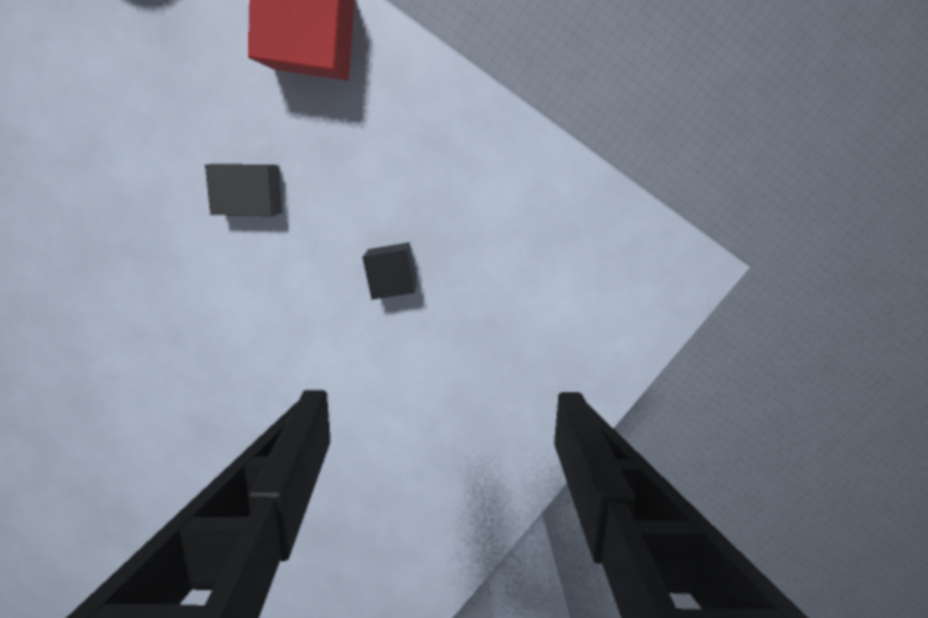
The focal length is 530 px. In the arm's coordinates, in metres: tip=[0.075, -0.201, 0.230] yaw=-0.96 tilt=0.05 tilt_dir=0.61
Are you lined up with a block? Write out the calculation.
Block: pixel (389, 271)
Spot straight below the gripper: (444, 238)
Offset right in the picture ~ -0.040 m
Offset up in the picture ~ -0.019 m
Picture right, in the arm's axes = (cos(yaw), sin(yaw)) = (cos(-0.96), sin(-0.96)) = (0.574, -0.819)
Picture up, in the arm's axes = (-sin(yaw), cos(yaw)) = (0.819, 0.574)
Move = offset right * picture right + offset up * picture up = -0.040 * (0.574, -0.819) + (-0.019) * (0.819, 0.574) = (-0.039, 0.022) m
New position = tip + move = (0.075, -0.201) + (-0.039, 0.022) = (0.036, -0.179) m
Distance to move = sqrt((-0.039)**2 + 0.022**2) = 0.045 m
Lined up (within 0.02 m)? 0.045 >= 0.02, so no
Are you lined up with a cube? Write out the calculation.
Cube: pixel (300, 19)
Spot straight below the gripper: (444, 238)
Offset right in the picture ~ -0.089 m
Offset up in the picture ~ 0.142 m
Picture right, in the arm's axes = (cos(yaw), sin(yaw)) = (cos(-0.96), sin(-0.96)) = (0.574, -0.819)
Picture up, in the arm's axes = (-sin(yaw), cos(yaw)) = (0.819, 0.574)
Move = offset right * picture right + offset up * picture up = -0.089 * (0.574, -0.819) + 0.142 * (0.819, 0.574) = (0.065, 0.154) m
New position = tip + move = (0.075, -0.201) + (0.065, 0.154) = (0.140, -0.047) m
Distance to move = sqrt(0.065**2 + 0.154**2) = 0.167 m
Lined up (within 0.02 m)? 0.167 >= 0.02, so no
